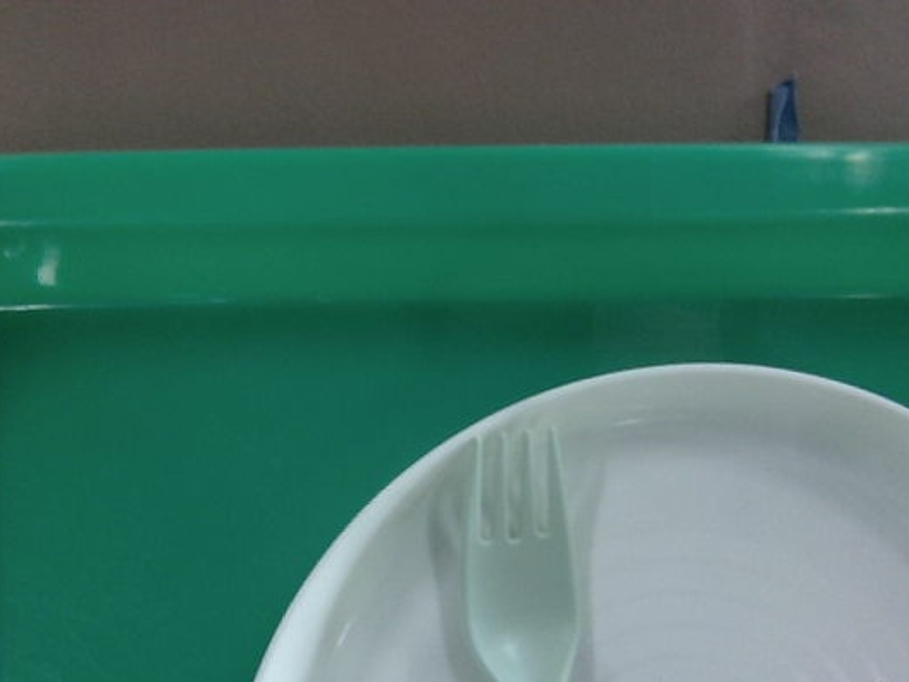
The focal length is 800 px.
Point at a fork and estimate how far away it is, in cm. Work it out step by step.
Location: (520, 589)
Opposite edges: (470, 636), (578, 625)
Size in pixels = √((578 − 470)² + (636 − 625)²) = 109 px
Actual size ≈ 2.3 cm
Distance = focal length × actual size ÷ size in pixels = 800 × 2.3 ÷ 109 = 16.9 cm
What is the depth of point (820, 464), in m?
0.166
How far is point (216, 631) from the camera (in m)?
0.175
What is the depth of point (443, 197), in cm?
14.4
